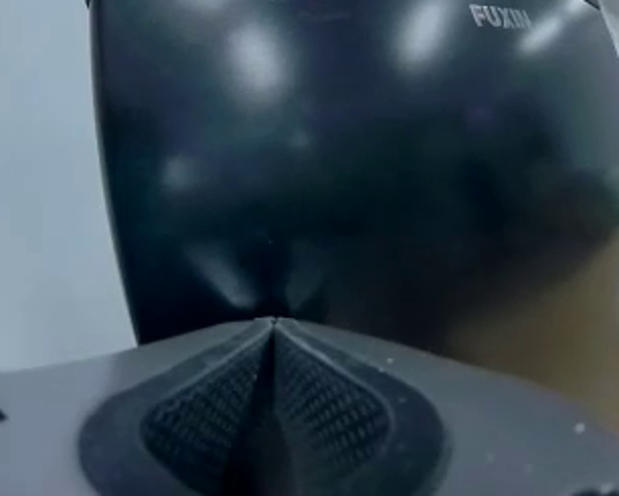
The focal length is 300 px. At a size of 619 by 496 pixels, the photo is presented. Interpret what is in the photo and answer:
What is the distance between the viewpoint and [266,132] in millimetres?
111

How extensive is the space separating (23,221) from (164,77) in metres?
0.607

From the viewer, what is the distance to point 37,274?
1.552 feet

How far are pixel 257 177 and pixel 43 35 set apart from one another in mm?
739

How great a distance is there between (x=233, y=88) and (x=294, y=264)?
0.244ft

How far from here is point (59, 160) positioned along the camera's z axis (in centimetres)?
46.6

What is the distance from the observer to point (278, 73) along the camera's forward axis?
0.107m

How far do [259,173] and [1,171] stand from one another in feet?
2.178

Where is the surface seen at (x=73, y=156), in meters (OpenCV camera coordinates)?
(-0.464, -0.159, 0.478)

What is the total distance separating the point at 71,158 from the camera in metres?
0.477

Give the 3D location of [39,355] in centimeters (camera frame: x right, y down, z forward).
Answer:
(-52.5, 24.9, 48.6)

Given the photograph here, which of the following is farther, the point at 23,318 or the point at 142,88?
the point at 23,318

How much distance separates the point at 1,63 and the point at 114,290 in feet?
1.805

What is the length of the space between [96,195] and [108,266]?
142 mm

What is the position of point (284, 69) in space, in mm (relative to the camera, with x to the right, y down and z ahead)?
(-9, -71, 108)

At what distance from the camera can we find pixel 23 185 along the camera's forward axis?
0.440 m

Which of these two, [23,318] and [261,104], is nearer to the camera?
[261,104]

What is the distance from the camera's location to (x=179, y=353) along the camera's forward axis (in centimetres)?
9.1

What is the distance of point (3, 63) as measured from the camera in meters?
0.373

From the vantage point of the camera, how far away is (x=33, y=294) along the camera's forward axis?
0.473m
